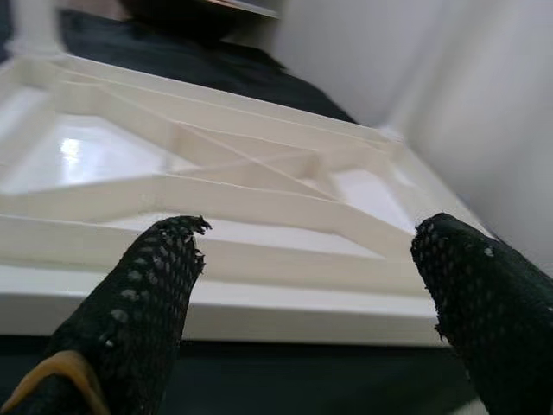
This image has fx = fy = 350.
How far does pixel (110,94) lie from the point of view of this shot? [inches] 12.9 inches
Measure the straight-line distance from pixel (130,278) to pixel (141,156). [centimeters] 26.0 centimeters
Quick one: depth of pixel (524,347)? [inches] 2.4 inches
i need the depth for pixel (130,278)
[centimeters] 6.5 centimeters
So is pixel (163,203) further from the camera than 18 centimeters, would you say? yes
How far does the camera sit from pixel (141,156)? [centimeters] 30.2 centimeters
